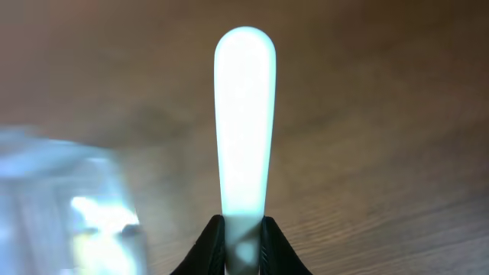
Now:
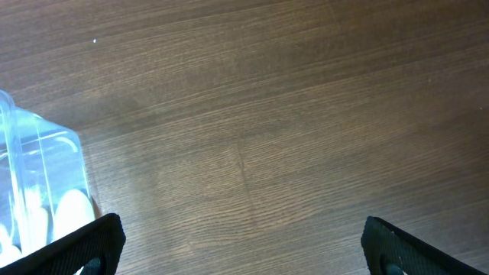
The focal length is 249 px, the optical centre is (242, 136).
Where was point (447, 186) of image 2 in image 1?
out of view
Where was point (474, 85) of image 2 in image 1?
out of view
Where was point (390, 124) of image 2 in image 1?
[486, 95]
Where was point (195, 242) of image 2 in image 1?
hidden
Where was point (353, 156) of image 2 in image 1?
[431, 146]
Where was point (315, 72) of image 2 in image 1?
[366, 42]
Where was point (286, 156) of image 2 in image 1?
[338, 153]
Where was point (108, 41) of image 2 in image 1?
[126, 49]
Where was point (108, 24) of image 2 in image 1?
[125, 31]
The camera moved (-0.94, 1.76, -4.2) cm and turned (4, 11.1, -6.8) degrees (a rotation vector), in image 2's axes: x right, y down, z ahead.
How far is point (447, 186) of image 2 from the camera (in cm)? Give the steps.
Match in image 1: out of view, so can't triangulate
Estimated depth ~ 27.3 cm
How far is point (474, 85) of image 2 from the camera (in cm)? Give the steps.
Match in image 1: out of view, so can't triangulate
Estimated depth ~ 29.5 cm
